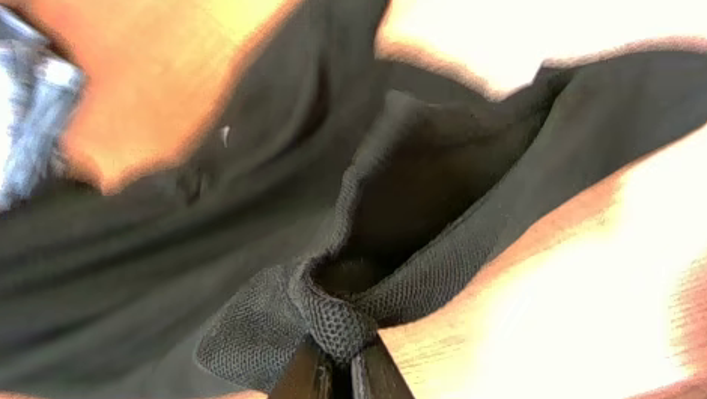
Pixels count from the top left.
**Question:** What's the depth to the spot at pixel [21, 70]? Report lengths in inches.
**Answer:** 24.3 inches

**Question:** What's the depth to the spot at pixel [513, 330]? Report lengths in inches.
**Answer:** 15.7 inches

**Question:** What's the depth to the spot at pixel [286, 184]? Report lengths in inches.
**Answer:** 19.2 inches

